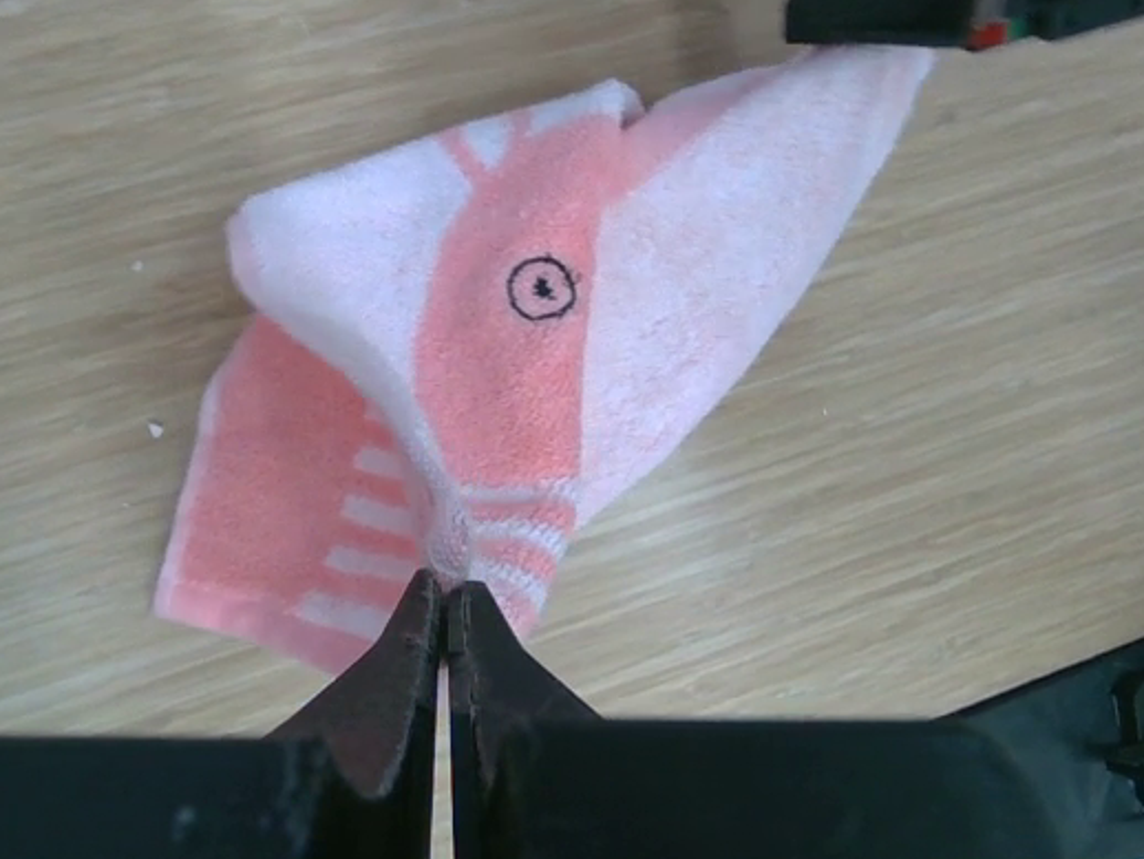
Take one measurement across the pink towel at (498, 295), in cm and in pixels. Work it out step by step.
Actual span ≈ 13.1 cm
Opposite edges: (345, 167), (677, 445)
Span in the image = √((677 - 345)² + (445 - 167)²) = 433 px
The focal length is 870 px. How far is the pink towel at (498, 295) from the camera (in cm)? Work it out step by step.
Distance = focal length × actual span / span in the image = 870 × 13.1 / 433 = 26.3 cm
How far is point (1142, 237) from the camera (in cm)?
36.1
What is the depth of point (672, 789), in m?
0.033
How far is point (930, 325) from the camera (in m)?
0.347
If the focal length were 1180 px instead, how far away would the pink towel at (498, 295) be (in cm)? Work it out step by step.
Distance = focal length × actual span / span in the image = 1180 × 13.1 / 433 = 35.7 cm
